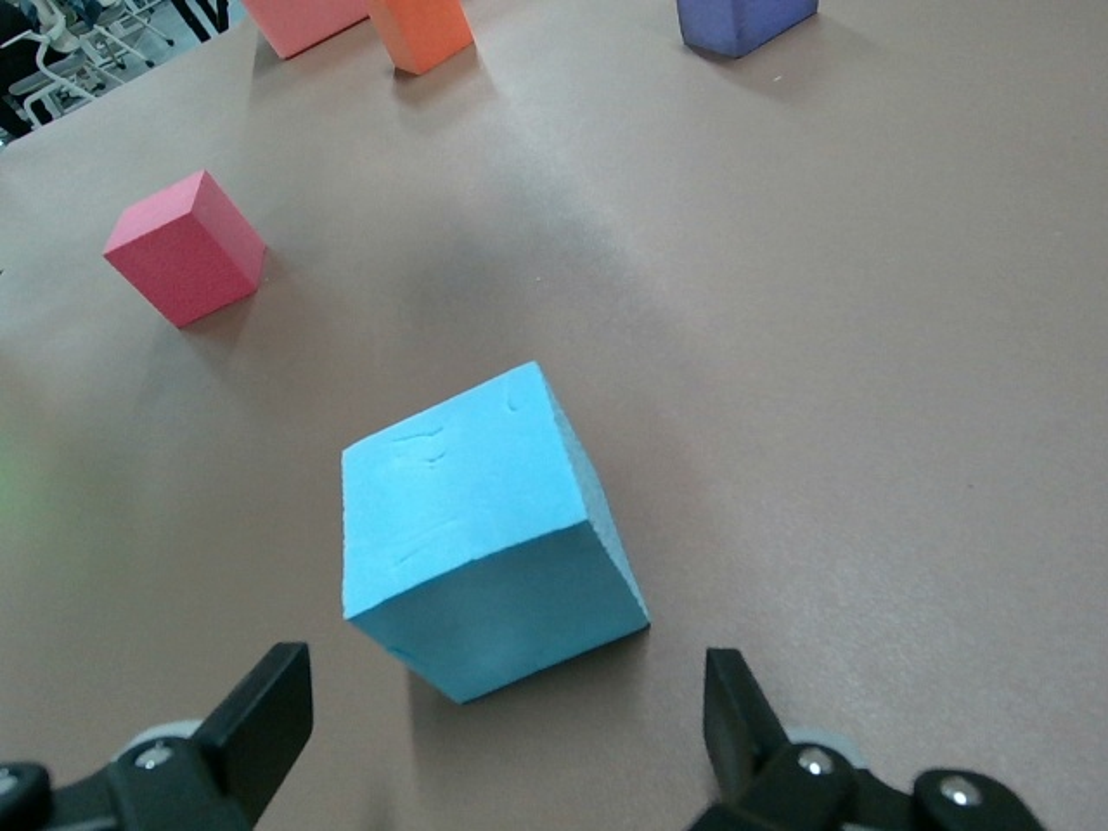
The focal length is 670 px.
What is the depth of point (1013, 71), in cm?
30.1
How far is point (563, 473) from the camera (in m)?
0.16
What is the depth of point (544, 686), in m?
0.19
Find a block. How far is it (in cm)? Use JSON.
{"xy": [487, 528], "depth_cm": 16.0}
